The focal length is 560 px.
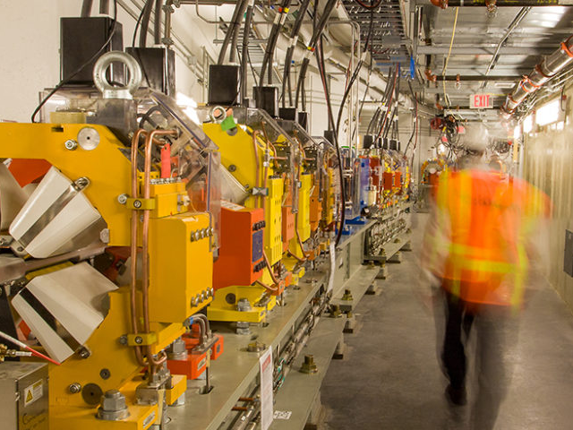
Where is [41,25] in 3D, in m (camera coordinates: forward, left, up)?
(2.56, 1.11, 0.86)

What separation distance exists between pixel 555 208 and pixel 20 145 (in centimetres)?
717

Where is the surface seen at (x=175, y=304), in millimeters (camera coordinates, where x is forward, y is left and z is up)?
(1237, 240, -194)

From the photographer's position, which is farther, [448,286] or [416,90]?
[416,90]

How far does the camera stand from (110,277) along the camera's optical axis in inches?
53.9

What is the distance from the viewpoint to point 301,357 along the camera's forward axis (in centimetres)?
314

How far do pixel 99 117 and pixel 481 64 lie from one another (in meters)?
7.83

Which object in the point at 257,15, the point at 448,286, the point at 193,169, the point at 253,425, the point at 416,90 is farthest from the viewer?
the point at 416,90

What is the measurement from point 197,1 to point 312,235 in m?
1.56

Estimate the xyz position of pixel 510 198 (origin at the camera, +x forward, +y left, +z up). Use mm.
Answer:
(3031, -1242, 92)

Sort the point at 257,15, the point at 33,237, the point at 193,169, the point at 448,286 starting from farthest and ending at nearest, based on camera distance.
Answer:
the point at 257,15 → the point at 448,286 → the point at 193,169 → the point at 33,237

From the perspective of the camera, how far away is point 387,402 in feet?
12.4

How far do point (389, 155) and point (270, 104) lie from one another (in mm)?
5524

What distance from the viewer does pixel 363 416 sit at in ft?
11.8

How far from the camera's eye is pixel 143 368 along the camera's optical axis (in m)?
1.30

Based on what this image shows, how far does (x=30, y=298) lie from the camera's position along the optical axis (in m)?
1.20

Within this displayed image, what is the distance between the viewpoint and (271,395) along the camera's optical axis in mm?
1937

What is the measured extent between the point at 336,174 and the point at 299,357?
1293 millimetres

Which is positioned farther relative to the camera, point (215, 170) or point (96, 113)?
point (215, 170)

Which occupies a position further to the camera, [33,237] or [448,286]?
[448,286]

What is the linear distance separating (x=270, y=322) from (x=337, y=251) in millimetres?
1586

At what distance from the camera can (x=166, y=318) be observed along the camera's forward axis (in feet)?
4.11

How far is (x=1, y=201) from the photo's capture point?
1243 mm
